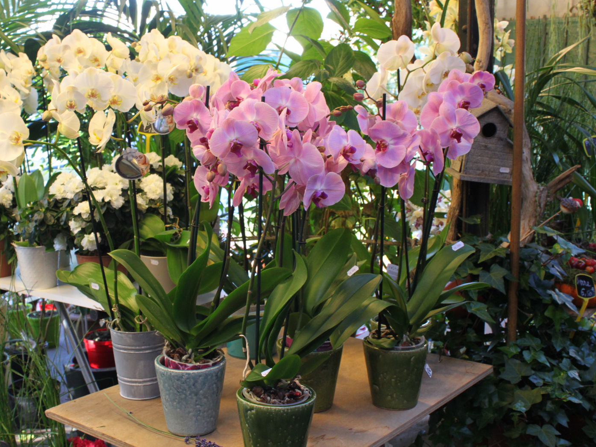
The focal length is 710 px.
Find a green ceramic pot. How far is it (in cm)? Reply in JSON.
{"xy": [395, 374], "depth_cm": 144.4}
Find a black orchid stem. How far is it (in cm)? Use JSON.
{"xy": [96, 232], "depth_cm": 150.8}
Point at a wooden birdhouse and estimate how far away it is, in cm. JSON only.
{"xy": [487, 149], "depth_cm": 193.9}
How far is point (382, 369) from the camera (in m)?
1.455
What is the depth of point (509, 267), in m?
1.903
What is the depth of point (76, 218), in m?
1.900
